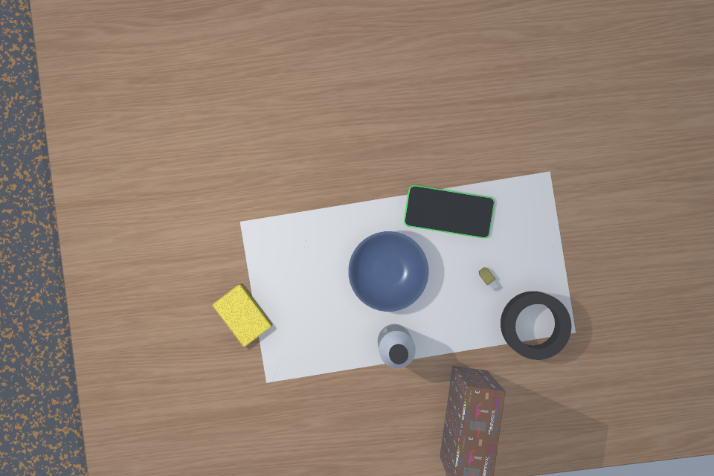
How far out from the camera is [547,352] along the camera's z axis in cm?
165.1

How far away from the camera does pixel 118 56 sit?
1692 millimetres

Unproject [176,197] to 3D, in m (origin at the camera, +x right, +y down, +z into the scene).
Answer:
(-0.313, -0.070, 1.696)

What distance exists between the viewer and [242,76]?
1693 mm

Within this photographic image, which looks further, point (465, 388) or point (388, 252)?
point (388, 252)

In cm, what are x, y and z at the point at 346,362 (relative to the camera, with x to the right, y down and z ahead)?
(-1.9, 21.6, 169.9)

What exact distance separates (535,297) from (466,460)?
0.315 metres

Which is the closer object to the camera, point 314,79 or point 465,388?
point 465,388

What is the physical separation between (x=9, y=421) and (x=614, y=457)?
1431mm

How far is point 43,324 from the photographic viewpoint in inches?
91.97

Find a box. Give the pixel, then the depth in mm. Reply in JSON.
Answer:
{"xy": [471, 423], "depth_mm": 1489}

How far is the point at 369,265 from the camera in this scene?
5.551ft

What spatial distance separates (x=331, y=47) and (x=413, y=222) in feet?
1.100

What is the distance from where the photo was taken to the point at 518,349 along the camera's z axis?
1651 millimetres

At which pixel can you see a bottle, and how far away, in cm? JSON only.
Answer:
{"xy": [396, 346], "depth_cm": 152.0}

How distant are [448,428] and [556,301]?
10.99 inches

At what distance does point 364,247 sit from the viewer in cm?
167.1

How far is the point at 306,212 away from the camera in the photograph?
1695 millimetres
